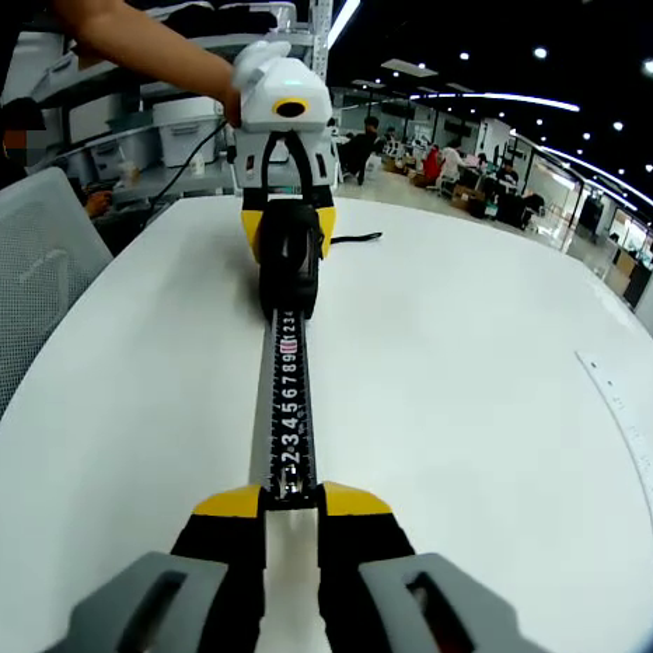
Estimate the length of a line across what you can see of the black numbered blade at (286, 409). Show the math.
Actual size ≈ 1.9 cm
Opposite edges: (272, 409), (310, 409)
Apparent size = 310 - 272 = 38 px
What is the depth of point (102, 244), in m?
0.319
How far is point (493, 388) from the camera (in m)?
0.198
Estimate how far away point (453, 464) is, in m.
0.153
